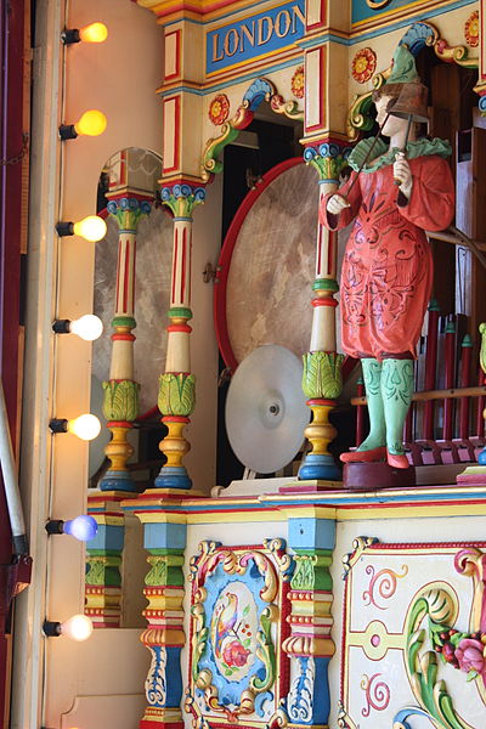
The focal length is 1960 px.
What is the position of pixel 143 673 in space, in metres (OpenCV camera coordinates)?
(-0.37, 1.17, 7.38)

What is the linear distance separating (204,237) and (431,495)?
2289 mm

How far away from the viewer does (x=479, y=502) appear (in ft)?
19.2

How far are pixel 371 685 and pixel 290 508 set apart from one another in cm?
67

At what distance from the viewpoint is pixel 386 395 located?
6.31 m

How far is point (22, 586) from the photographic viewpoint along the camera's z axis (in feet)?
21.2

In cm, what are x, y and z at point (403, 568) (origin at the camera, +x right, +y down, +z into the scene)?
(51, 64, 616)

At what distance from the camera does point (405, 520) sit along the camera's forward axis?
620cm

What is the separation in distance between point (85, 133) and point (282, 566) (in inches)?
63.7

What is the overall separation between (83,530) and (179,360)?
1176mm

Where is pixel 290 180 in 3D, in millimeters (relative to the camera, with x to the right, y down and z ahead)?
(186, -715, 7605)

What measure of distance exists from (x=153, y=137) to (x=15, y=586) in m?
2.08

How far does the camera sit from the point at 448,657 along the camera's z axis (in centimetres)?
588

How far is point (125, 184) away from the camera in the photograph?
26.0 ft

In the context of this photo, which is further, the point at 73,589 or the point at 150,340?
the point at 150,340

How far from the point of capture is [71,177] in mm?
6971

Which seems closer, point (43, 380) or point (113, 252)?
point (43, 380)

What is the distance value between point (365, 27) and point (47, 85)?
1.13m

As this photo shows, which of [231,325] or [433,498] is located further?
[231,325]

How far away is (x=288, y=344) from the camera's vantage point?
746 centimetres

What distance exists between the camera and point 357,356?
6.47 metres
